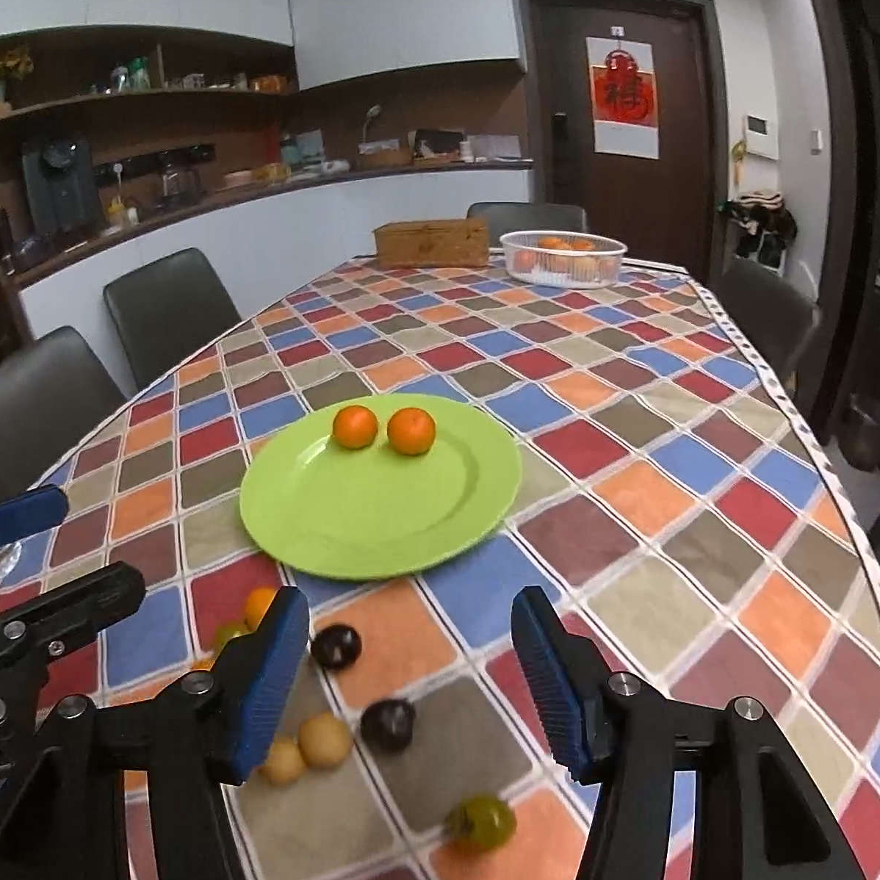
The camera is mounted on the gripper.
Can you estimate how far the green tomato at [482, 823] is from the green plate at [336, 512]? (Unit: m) 0.240 m
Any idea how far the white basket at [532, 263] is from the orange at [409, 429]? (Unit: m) 0.583 m
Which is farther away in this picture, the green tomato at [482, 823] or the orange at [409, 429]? The orange
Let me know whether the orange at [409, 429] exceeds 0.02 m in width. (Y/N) Y
